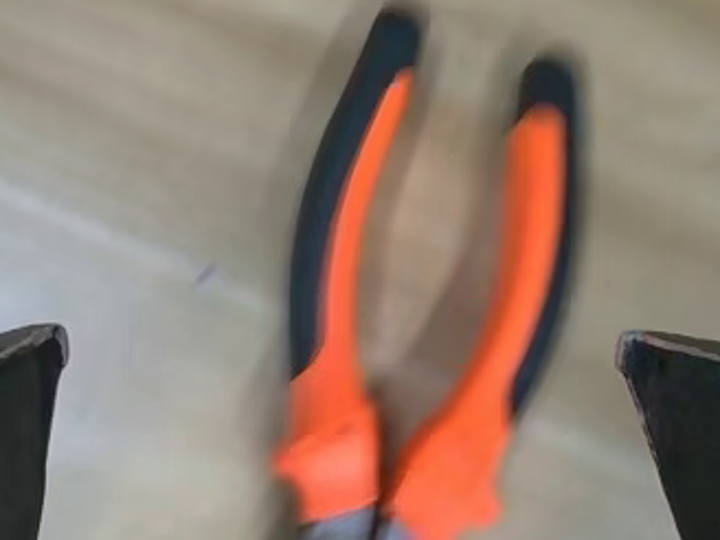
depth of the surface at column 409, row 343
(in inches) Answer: 7.8
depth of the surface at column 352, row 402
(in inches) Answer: 7.1
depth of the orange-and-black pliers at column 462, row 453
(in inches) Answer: 7.1
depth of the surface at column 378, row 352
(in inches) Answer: 7.8
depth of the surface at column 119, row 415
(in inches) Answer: 7.6
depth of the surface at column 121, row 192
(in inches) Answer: 7.7
